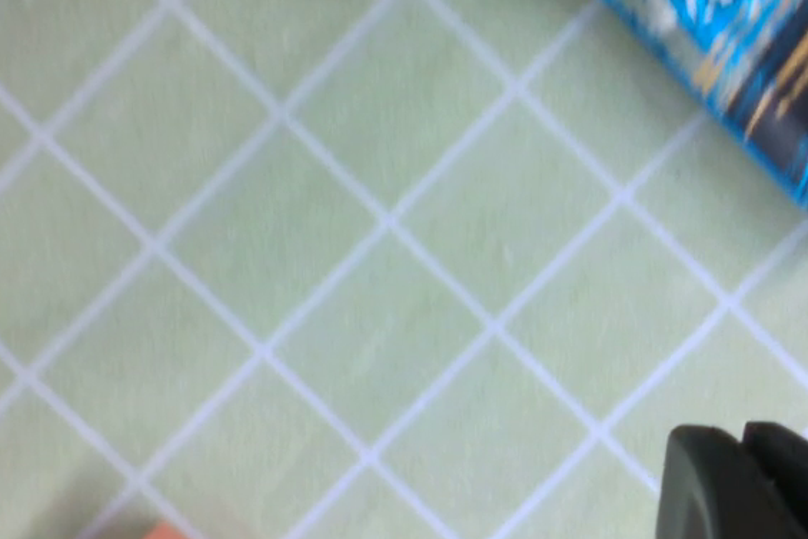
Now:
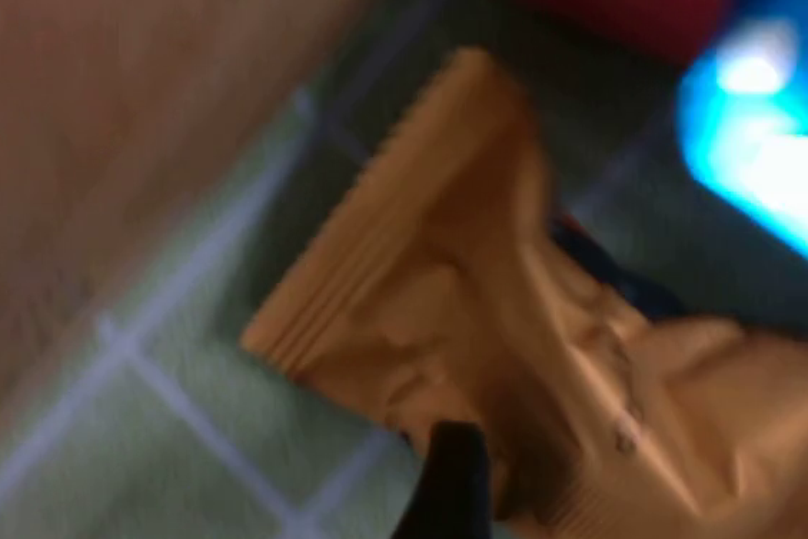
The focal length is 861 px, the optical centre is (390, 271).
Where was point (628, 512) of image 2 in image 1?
out of view
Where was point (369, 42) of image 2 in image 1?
out of view
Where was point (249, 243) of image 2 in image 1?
out of view
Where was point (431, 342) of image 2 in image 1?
out of view
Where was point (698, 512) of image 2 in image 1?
out of view
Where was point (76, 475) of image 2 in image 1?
out of view
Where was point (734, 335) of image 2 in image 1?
out of view
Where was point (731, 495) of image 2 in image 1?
out of view
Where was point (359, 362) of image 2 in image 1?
out of view
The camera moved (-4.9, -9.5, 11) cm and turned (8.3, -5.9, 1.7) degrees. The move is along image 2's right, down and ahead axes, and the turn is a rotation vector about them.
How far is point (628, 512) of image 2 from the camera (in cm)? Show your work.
In image 1: out of view, so can't triangulate
Depth by eye ≈ 12.3 cm
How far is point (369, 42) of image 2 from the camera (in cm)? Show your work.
In image 1: out of view, so can't triangulate
Depth by eye ≈ 14.6 cm
